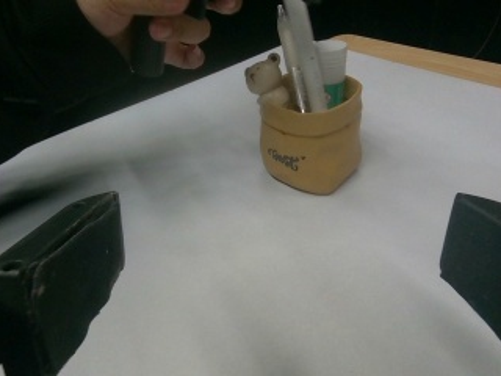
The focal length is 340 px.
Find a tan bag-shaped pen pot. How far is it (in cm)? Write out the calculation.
Position in the image: (310, 141)
Edge pixels: (260, 135), (359, 135)
Size in pixels = 359 - 260 = 99 px
True size ~ 7.7 cm
Depth = focal length * true size / size in pixels = 340 * 7.7 / 99 = 26.4 cm
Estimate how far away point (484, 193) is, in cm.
24.8
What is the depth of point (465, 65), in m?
0.444
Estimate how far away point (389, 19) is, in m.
1.424
